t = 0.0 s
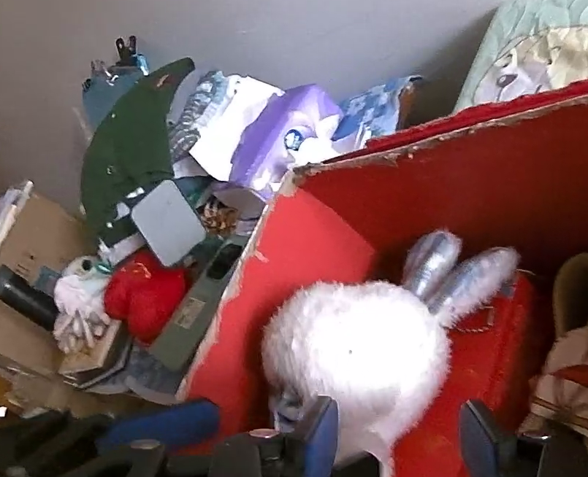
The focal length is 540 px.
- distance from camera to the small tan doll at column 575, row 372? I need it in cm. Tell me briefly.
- Maybe 18.7cm.
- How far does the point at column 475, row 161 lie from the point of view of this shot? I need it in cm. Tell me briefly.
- Close to 21.0cm.
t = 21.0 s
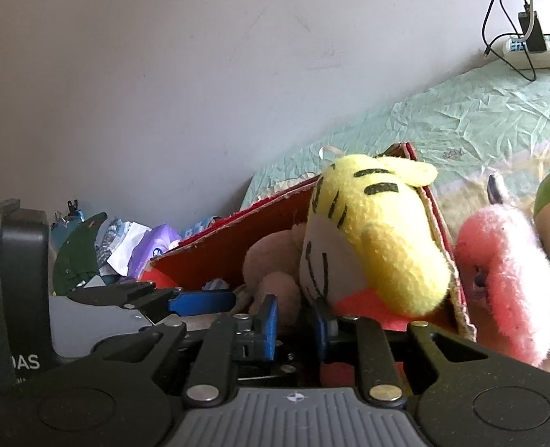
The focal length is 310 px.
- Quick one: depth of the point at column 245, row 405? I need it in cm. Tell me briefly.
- 5.3cm, roughly.
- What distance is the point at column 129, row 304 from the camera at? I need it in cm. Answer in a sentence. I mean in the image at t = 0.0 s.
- The point at column 129, row 304 sits about 65.4cm away.
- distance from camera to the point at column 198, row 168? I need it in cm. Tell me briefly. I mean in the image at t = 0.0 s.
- About 61.9cm from the camera.
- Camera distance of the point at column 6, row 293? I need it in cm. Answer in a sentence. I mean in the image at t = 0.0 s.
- Its depth is about 88.6cm.
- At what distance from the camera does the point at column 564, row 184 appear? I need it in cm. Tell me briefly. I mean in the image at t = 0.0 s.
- Maybe 19.4cm.
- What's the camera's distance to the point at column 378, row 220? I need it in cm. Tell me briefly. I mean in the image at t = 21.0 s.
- 12.2cm from the camera.
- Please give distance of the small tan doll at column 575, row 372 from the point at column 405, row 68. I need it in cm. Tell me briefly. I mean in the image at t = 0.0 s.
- Close to 57.6cm.
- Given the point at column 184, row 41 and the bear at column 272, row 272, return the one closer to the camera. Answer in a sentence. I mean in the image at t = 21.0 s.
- I'd say the bear at column 272, row 272.
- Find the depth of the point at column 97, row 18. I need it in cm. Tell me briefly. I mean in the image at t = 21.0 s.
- Around 48.3cm.
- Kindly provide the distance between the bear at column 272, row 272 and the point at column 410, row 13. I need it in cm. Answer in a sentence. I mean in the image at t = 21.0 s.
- I get 51.6cm.
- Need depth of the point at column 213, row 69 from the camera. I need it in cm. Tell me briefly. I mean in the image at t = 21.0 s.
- 55.6cm or so.
